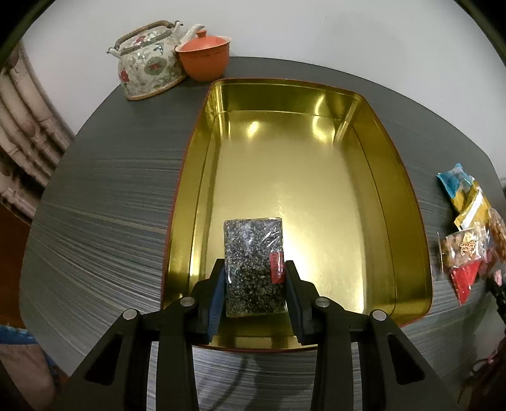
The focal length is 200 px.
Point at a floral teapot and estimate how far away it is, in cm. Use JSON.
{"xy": [147, 69], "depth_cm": 20.6}
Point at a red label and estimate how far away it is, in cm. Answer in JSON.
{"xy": [276, 267], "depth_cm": 11.1}
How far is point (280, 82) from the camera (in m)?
0.179
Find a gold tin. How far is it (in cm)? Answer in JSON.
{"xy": [408, 202], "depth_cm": 12.6}
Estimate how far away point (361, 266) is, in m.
0.145
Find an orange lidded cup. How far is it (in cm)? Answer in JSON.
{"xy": [203, 58], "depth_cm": 21.1}
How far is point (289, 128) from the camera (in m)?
0.207
